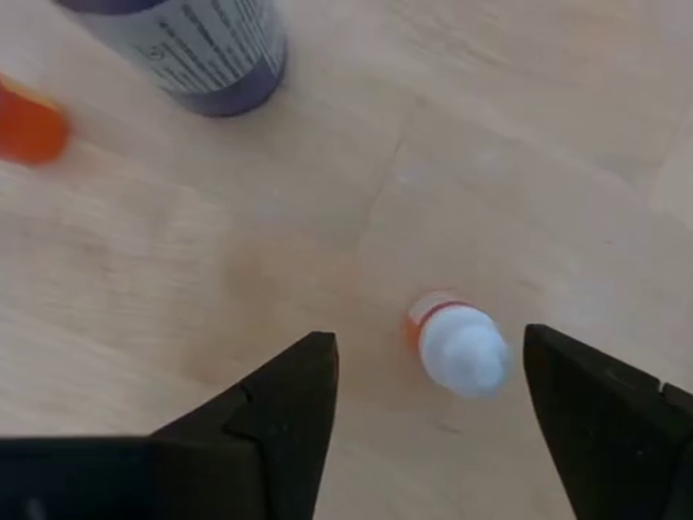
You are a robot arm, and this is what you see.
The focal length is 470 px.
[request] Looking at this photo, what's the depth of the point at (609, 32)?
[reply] 0.116m
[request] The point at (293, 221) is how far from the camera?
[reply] 0.124m
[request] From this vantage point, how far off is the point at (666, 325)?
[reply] 0.122m
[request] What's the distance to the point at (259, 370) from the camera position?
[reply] 0.081m
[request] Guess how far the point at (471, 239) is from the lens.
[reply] 0.123m
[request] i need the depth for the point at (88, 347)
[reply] 0.127m
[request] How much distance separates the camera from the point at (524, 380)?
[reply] 0.124m
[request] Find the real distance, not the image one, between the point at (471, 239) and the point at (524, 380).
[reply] 0.041m
